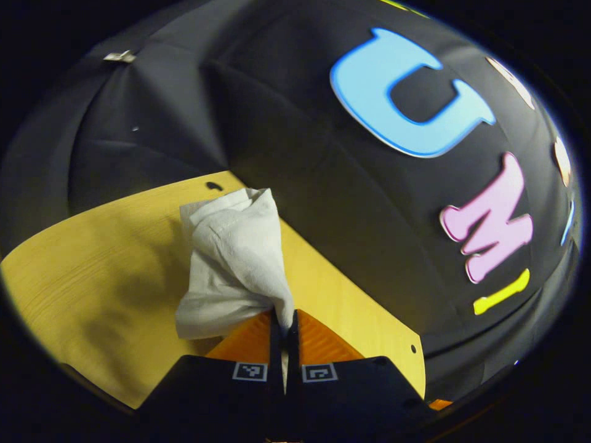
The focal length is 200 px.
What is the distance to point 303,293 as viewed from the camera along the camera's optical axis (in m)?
0.378

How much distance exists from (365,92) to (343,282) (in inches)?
20.40

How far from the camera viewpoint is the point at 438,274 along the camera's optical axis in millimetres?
396

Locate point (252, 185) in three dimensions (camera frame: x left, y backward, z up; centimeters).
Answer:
(11.8, -52.1, 11.2)

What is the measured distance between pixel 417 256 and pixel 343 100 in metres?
0.410

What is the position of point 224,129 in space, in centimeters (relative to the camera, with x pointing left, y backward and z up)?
(18.1, -43.5, 27.2)

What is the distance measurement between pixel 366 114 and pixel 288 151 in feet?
0.648

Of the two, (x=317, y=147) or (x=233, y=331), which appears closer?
(x=233, y=331)

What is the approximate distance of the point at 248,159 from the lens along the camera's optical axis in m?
0.470

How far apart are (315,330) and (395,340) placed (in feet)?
1.984

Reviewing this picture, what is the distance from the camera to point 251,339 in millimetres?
83

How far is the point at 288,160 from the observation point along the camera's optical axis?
0.421 meters

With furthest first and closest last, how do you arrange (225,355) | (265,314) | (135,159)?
(135,159), (265,314), (225,355)

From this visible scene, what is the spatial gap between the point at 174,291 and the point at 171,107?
469 mm

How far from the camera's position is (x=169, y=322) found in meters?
0.162

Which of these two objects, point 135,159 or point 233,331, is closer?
point 233,331

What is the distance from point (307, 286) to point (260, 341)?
34.2cm

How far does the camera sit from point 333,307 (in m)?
0.408

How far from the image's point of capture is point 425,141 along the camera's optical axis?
0.250 m

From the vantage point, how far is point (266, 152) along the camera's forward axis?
0.434 metres

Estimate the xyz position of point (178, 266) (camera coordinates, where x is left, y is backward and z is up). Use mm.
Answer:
(159, -230, -69)

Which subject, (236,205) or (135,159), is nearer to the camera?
(236,205)

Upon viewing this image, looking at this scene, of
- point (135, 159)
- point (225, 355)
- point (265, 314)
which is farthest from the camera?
point (135, 159)
